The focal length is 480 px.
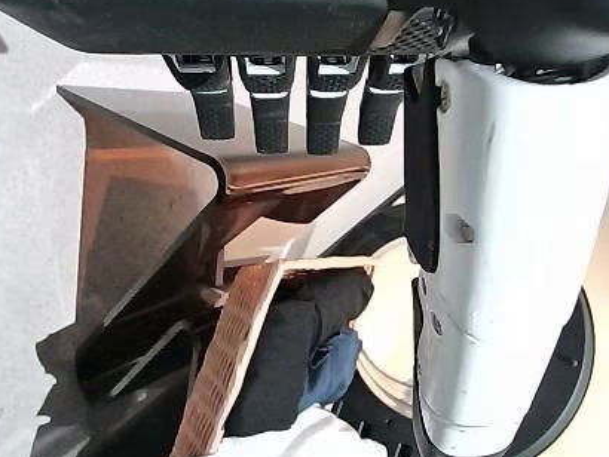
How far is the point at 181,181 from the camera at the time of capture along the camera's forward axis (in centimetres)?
80.5

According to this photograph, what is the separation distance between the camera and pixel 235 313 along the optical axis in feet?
1.641

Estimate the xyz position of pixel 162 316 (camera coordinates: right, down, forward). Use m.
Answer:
(-0.243, 0.150, 0.849)

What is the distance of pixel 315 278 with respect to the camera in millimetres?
541

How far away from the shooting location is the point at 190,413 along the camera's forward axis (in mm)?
521

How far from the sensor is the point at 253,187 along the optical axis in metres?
0.469

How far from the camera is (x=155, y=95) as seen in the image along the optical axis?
26.89 inches

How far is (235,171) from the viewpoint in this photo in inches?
17.69

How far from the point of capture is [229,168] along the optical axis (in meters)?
0.446

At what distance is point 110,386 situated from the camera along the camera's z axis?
0.773 meters

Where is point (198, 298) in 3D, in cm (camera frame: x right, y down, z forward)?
(-19.5, 12.9, 90.6)

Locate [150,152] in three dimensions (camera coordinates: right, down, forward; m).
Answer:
(-0.238, -0.119, 0.746)
